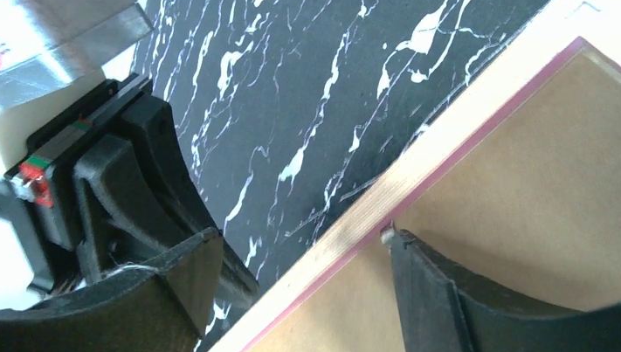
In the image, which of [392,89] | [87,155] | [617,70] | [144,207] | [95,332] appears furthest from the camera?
[392,89]

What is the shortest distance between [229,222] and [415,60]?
18.6cm

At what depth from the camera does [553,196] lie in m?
0.121

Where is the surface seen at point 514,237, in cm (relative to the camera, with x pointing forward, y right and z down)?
(12.8, 7.1, 2.1)

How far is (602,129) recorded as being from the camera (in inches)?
4.41

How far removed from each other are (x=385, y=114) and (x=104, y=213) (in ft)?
0.445

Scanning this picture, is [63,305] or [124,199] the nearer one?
[63,305]

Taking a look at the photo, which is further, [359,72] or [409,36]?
[359,72]

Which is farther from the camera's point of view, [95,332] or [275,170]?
[275,170]

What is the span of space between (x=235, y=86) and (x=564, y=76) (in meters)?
0.235

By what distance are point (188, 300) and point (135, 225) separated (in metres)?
0.067

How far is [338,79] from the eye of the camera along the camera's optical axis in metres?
0.217

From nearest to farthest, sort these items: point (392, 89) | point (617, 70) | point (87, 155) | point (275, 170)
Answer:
point (617, 70) < point (87, 155) < point (392, 89) < point (275, 170)

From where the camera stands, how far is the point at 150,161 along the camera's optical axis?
6.69 inches

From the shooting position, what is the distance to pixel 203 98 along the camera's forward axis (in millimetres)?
347

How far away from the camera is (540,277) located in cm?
12.1

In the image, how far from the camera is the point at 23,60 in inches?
4.04

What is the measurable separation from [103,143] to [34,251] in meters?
0.062

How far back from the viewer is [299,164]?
0.777ft

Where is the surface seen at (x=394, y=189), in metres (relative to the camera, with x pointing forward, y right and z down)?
(0.163, 0.036, 0.006)

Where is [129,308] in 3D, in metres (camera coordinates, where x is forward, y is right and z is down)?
(0.076, -0.036, 0.027)

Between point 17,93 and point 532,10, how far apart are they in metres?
0.173

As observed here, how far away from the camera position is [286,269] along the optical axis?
23.9 cm
